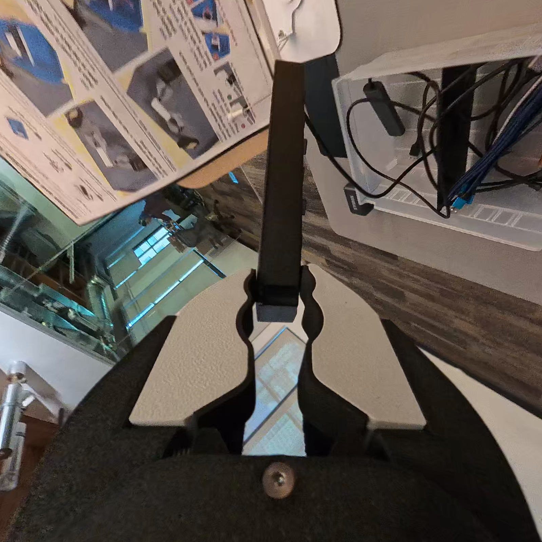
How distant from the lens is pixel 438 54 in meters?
0.314

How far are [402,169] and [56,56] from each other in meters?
0.534

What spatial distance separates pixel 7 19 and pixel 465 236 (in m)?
0.726

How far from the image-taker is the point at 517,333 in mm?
1605

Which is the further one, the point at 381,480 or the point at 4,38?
the point at 4,38

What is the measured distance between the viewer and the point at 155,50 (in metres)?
0.374

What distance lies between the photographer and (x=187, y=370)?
0.241 feet

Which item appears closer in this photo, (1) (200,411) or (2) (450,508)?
(2) (450,508)

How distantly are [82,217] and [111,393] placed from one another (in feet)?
1.859

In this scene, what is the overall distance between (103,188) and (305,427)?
8.034 ft

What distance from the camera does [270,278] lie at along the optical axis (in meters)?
0.128

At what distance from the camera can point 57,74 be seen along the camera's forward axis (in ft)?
1.217

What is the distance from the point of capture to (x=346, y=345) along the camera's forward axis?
3.18 inches

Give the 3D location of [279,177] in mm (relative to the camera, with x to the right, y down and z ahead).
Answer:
(5, -48, 147)

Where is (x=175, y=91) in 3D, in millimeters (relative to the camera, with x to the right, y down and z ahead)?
(-131, -245, 402)

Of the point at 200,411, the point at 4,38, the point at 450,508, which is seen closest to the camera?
the point at 450,508

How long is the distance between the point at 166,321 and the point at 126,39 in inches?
16.72

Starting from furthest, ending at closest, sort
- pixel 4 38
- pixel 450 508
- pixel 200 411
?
1. pixel 4 38
2. pixel 200 411
3. pixel 450 508

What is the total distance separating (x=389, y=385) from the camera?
0.068 m

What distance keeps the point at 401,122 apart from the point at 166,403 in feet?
1.728

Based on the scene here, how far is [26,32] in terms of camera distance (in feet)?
1.132

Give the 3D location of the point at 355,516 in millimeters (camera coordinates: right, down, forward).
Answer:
(14, 40, 41)
